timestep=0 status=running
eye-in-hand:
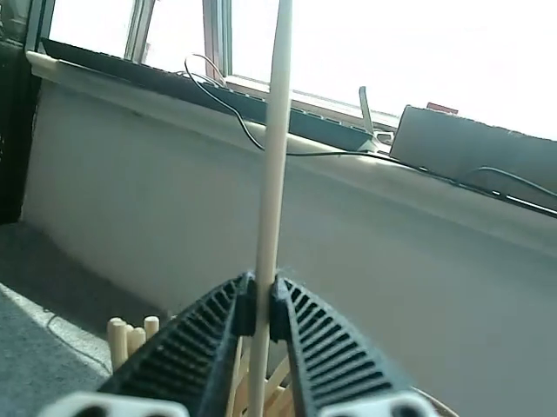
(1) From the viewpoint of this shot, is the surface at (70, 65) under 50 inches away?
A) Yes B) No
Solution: A
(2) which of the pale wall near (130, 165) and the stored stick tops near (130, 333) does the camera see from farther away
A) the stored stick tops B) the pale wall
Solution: B
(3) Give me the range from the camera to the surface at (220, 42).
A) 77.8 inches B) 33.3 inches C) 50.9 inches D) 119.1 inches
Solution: B
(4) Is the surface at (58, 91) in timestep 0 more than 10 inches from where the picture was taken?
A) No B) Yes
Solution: B
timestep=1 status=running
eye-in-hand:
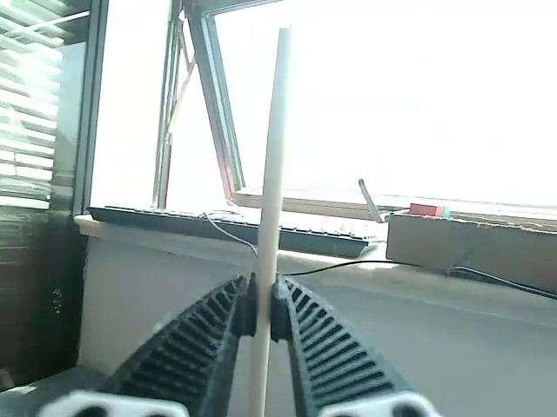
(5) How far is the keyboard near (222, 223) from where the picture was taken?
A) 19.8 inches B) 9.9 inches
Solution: A
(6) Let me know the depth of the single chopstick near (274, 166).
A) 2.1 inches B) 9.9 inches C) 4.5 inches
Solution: C
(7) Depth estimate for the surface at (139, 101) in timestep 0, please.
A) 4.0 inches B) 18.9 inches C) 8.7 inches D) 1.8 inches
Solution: B
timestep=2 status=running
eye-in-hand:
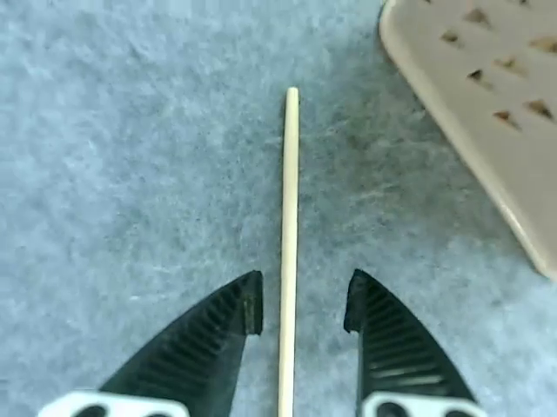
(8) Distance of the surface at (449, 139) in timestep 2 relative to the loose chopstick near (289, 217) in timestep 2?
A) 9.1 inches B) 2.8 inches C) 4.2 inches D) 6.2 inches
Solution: B
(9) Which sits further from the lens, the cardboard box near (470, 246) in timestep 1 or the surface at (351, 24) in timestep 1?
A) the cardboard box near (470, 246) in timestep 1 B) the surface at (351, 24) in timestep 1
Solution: B
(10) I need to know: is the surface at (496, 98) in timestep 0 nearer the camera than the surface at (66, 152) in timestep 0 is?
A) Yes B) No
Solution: B
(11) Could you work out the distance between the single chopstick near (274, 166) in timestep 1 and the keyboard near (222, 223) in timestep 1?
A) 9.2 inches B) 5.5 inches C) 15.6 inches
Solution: C
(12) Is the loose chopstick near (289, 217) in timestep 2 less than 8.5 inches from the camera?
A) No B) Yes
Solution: B
